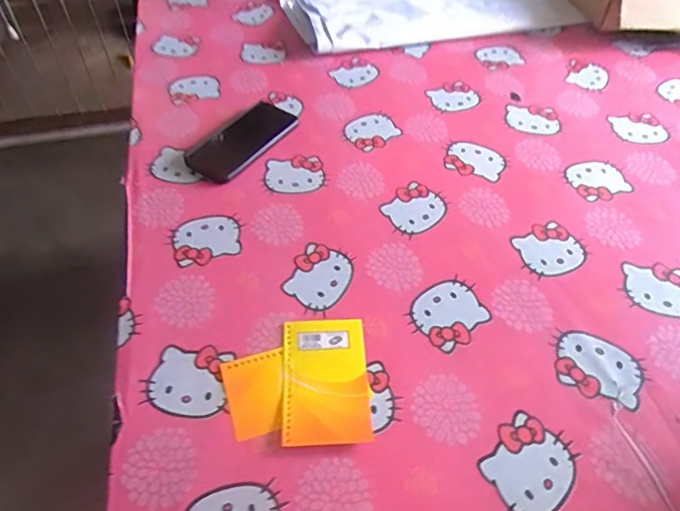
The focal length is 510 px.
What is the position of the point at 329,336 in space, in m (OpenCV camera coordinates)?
(-0.011, 0.083, 0.520)

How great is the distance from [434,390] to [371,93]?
19.72 inches

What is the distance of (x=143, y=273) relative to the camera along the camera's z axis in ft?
1.859

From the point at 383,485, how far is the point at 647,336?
0.319 metres

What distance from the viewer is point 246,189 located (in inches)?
25.75

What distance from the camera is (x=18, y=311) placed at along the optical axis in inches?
63.11

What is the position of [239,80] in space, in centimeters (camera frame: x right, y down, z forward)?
(-16.2, -28.3, 82.3)

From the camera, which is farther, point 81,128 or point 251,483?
point 81,128

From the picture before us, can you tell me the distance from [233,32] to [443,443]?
0.801m

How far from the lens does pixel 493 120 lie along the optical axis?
0.759 metres

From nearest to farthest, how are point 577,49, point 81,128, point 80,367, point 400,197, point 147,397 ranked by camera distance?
point 147,397 → point 400,197 → point 577,49 → point 81,128 → point 80,367

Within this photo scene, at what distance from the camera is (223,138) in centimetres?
70.2

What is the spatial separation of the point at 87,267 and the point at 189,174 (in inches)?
43.87

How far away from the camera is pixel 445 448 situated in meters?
0.455

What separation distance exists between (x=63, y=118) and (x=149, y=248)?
0.909 meters

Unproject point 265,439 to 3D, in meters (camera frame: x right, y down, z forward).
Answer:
(-0.066, 0.163, 0.452)

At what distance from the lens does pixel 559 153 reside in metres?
0.717

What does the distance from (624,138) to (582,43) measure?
0.886 ft

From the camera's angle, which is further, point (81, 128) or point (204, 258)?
point (81, 128)

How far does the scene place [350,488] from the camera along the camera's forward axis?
0.431 m

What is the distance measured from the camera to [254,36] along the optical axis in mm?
920

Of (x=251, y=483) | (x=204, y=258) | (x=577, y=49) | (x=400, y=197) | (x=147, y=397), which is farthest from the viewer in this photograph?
(x=577, y=49)

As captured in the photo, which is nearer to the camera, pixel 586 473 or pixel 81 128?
pixel 586 473
